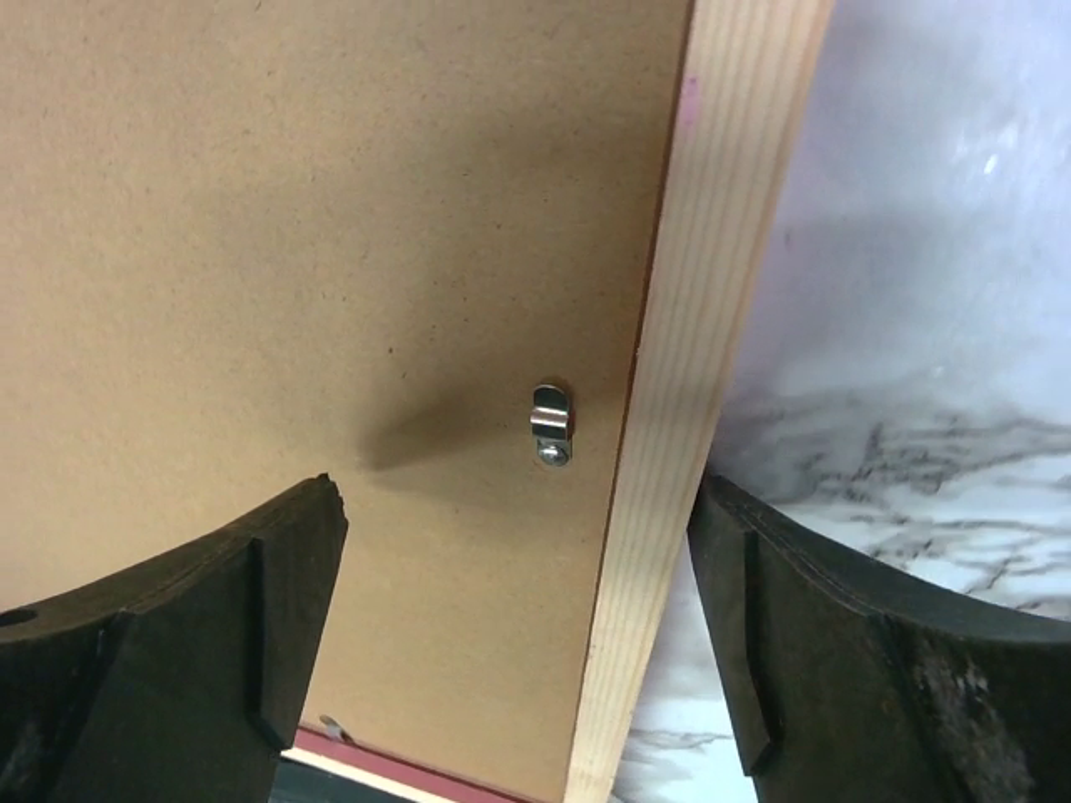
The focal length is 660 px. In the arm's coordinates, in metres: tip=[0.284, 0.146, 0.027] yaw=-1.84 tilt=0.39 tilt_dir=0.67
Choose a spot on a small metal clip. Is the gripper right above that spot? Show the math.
Small metal clip: pixel (553, 410)
Going straight down, the gripper lands at: (522, 474)
Gap right in the picture: about 0.008 m
Gap up in the picture: about 0.021 m
Picture right, in the arm's axes = (cos(yaw), sin(yaw)) = (cos(-1.84), sin(-1.84)) = (-0.266, -0.964)
Picture up, in the arm's axes = (-sin(yaw), cos(yaw)) = (0.964, -0.266)
Move = gap right * picture right + gap up * picture up = 0.008 * (-0.266, -0.964) + 0.021 * (0.964, -0.266) = (0.018, -0.013) m
New position = tip + move = (0.284, 0.146) + (0.018, -0.013) = (0.302, 0.133) m
Distance to move = sqrt(0.018^2 + (-0.013)^2) = 0.022 m
Lined up (within 0.02 m)? 0.022 >= 0.02, so no
